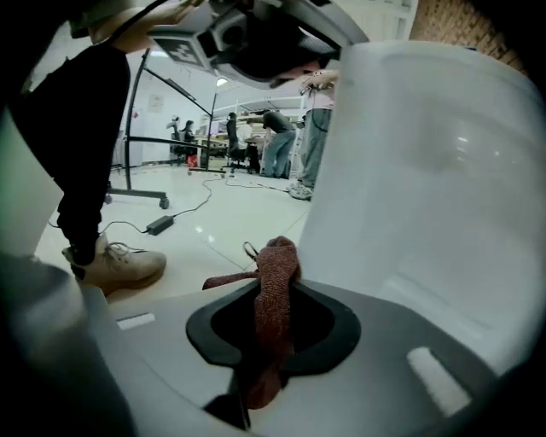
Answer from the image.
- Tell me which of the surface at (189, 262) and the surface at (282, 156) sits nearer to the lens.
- the surface at (189, 262)
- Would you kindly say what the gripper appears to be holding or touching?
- The gripper appears to be touching a reddish-brown piece of fabric.
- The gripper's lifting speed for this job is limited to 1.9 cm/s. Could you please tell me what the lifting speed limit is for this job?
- The lifting speed limit is 1.9 cm/s.
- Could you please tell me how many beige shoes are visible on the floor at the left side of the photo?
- There is one beige shoe visible on the left.
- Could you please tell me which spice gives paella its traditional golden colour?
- Saffron
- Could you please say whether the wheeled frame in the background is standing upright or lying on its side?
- The wheeled frame is standing upright.
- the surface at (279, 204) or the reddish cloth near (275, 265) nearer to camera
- the reddish cloth near (275, 265)
